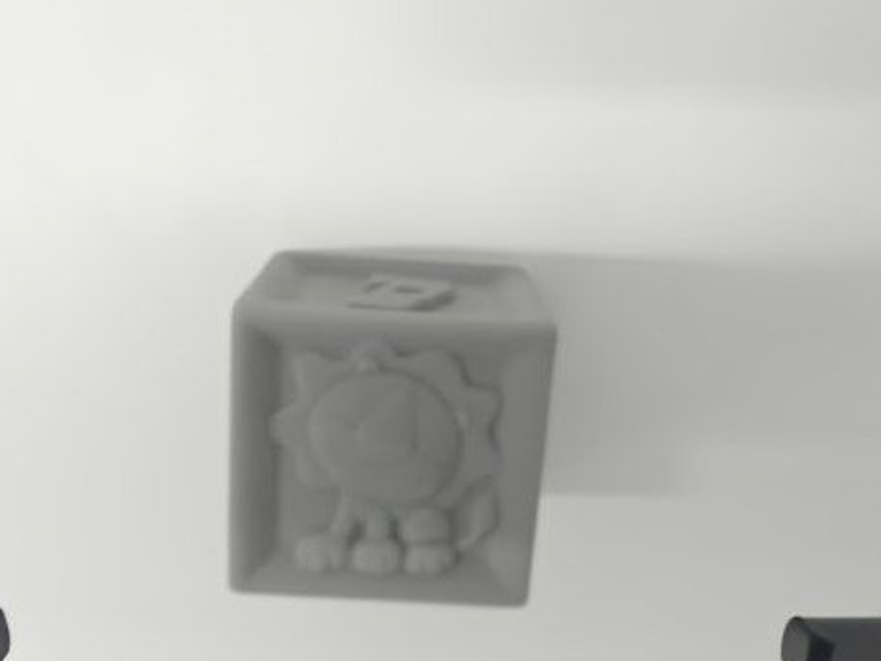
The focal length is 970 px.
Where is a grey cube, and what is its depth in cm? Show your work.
Location: (393, 374)
Edges: (232, 419), (544, 434)
Span in pixels = √((544 − 232)² + (434 − 419)²) = 312 px
Real span ≈ 5.3 cm
Distance = focal length × real span / span in pixels = 970 × 5.3 / 312 = 16.5 cm
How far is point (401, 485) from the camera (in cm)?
16.9
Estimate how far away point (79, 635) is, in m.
0.23
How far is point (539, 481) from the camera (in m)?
0.17
